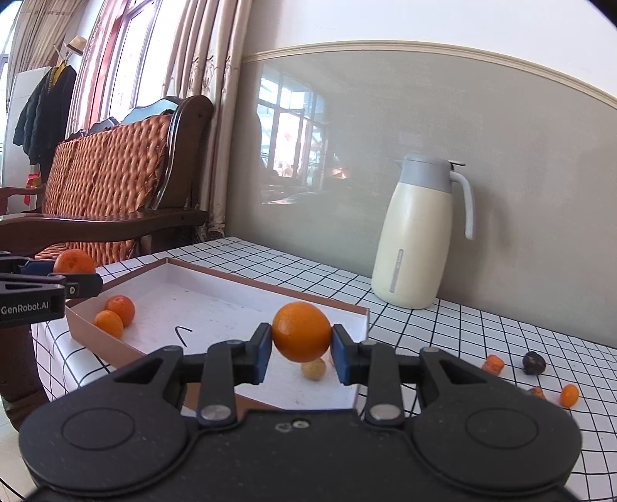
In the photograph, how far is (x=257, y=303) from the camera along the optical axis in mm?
415

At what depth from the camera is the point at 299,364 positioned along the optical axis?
0.31 metres

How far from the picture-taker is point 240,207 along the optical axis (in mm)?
832

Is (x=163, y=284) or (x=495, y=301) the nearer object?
(x=163, y=284)

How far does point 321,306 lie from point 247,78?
730 mm

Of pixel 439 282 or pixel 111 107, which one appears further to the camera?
pixel 111 107

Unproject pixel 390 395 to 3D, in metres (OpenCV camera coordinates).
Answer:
(0.022, 0.033, 0.064)

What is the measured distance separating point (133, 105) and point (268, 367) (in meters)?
1.64

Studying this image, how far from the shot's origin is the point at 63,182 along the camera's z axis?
3.770 feet

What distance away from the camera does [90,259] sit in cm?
18.9

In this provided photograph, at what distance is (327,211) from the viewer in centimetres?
69.8

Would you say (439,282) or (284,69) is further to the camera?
(284,69)

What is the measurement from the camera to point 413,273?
476mm

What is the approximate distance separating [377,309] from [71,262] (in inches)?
17.80

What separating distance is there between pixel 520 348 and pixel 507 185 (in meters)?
0.33

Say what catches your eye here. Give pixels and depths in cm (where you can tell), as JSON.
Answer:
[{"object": "yellowish fruit", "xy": [313, 369], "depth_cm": 28.7}, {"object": "smaller orange", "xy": [301, 331], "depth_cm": 13.6}, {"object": "kumquat", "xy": [569, 395]}, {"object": "dark fruit", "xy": [533, 362], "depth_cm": 29.5}, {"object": "cream thermos jug", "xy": [416, 236], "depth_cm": 46.4}]

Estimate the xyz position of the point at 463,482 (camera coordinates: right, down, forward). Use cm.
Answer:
(2.8, 3.8, 3.3)

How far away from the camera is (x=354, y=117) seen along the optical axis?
24.14 inches
